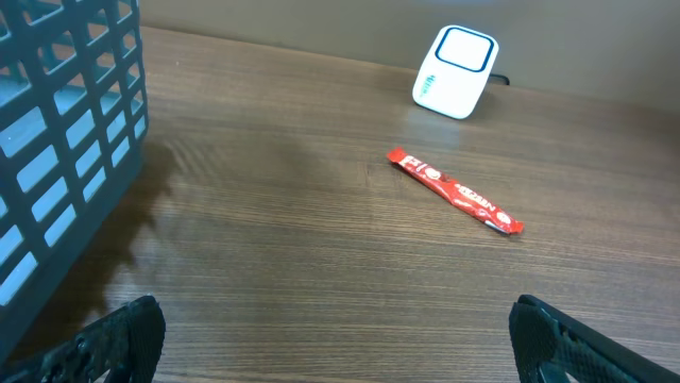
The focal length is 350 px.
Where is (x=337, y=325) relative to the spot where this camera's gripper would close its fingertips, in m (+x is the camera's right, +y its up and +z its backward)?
(-0.002, -0.060, -0.149)

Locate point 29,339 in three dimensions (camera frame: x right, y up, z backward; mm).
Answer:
(-186, -88, -204)

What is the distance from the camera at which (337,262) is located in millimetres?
283

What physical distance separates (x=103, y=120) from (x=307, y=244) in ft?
0.557

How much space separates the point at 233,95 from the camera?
0.440m

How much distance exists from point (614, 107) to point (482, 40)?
1.106 ft

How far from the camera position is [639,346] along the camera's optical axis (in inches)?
10.81

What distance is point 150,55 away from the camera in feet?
1.568

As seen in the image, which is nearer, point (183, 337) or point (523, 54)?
point (183, 337)

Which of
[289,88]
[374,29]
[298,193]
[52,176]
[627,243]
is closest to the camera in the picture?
[52,176]

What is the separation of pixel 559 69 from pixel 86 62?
2.260 feet

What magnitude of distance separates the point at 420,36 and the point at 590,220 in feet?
1.225

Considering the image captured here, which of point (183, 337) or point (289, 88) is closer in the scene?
point (183, 337)

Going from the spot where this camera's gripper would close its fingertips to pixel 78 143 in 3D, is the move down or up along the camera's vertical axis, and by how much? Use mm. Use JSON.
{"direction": "up", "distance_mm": 63}

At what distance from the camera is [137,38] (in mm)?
250

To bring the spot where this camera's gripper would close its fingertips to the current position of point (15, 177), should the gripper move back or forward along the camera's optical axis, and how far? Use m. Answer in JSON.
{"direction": "forward", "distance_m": 0.065}

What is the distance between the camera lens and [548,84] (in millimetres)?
628

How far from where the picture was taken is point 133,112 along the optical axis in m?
0.268

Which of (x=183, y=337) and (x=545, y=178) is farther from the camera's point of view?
(x=545, y=178)

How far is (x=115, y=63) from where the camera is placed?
0.747 ft

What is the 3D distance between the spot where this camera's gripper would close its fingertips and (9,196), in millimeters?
170

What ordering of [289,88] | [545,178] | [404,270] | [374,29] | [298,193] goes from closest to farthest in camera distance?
1. [404,270]
2. [298,193]
3. [545,178]
4. [289,88]
5. [374,29]

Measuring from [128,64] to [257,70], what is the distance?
0.272 metres

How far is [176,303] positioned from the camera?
0.235m

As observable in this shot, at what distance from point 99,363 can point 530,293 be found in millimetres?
313

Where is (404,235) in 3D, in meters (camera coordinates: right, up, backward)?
(0.057, -0.039, -0.317)

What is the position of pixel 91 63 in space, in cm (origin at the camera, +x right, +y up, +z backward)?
(-14.5, 7.5, -19.8)
